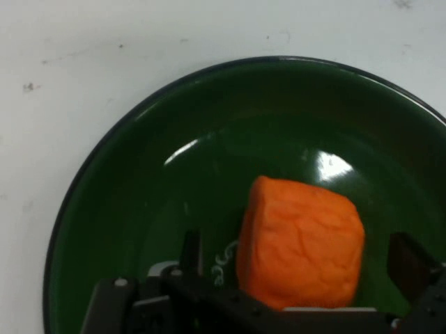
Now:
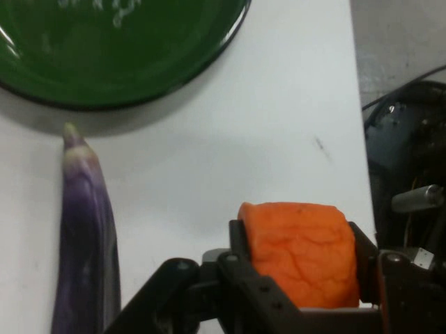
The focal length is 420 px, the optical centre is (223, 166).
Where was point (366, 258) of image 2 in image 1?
on the gripper
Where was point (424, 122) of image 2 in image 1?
out of view
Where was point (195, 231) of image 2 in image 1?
out of view
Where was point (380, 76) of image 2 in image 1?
out of view
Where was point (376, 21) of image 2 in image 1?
out of view
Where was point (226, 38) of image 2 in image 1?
out of view
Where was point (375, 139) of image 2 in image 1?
out of view
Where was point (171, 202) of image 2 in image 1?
out of view
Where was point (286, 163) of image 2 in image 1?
out of view
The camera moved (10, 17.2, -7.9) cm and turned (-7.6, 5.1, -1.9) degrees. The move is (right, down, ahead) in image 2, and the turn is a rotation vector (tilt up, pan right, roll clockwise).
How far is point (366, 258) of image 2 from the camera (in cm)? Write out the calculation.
Same point in image 1: it moves with the camera, so can't triangulate
Depth ≈ 14.8 cm
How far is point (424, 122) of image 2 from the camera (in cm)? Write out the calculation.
Same point in image 1: out of view, so can't triangulate
Depth ≈ 110.8 cm
